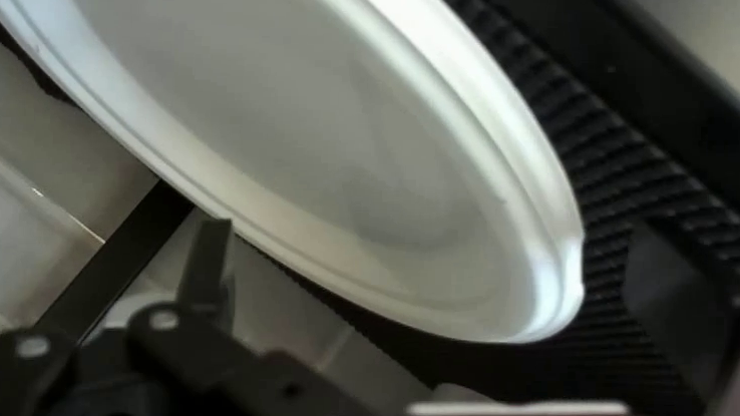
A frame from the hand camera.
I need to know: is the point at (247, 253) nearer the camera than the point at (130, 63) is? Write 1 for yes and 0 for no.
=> 0
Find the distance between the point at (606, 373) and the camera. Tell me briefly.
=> Measured from the camera, the point at (606, 373) is 29.0 cm away.
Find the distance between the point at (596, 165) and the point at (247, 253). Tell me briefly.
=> The straight-line distance between the point at (596, 165) and the point at (247, 253) is 29.6 cm.
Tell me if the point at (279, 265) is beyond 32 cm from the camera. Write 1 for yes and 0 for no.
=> 1
